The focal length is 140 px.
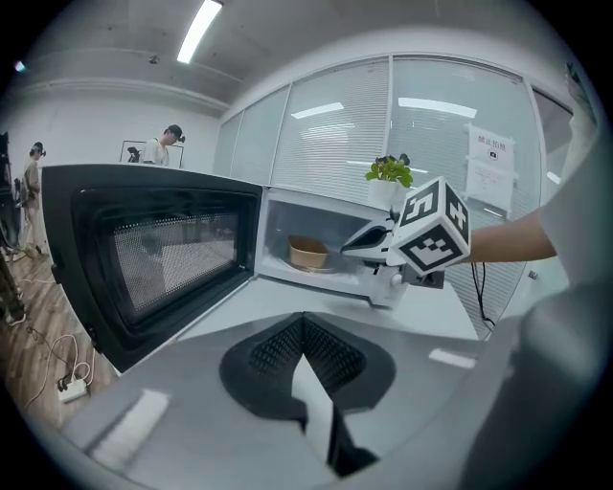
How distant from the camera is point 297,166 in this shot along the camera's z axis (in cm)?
127.7

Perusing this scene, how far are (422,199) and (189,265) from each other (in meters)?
0.332

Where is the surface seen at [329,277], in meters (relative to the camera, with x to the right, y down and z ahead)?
(0.072, 0.094, 0.392)

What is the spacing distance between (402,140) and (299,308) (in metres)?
1.121

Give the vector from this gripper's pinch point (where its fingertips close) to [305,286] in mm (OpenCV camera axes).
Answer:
(-5, 71, 294)

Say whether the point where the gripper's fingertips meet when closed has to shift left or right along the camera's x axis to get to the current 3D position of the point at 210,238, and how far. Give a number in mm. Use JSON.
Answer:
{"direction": "left", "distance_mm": 171}

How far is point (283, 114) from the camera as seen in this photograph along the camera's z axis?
52.79 inches

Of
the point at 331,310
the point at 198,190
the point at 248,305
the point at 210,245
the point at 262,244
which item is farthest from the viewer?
the point at 262,244

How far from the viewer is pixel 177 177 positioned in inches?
5.02

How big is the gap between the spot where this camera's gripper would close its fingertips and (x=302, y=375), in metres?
0.153

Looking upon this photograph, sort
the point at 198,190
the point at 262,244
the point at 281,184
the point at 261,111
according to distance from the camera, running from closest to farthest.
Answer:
the point at 198,190, the point at 262,244, the point at 281,184, the point at 261,111

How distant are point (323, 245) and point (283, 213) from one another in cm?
17.7

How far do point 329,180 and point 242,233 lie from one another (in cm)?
98.0

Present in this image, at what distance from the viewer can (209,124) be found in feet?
7.712

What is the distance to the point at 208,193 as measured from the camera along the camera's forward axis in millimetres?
182

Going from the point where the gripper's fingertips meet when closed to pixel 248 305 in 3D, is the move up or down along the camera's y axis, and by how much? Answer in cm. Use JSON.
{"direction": "down", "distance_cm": 8.3}

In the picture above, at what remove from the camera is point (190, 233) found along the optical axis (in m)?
0.182

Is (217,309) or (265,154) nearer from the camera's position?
(217,309)

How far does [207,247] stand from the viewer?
0.739ft

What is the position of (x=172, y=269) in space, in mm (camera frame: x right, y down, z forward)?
(-188, 38, 164)

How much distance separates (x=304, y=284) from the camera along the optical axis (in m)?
0.411

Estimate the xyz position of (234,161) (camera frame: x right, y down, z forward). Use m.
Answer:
(-1.153, -1.362, 2.071)

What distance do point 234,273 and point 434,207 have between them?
35.8 cm

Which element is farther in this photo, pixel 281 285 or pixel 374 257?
pixel 281 285

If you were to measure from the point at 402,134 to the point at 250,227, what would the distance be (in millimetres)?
1093

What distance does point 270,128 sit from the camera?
1.481 metres

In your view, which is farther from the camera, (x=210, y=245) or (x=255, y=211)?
(x=255, y=211)
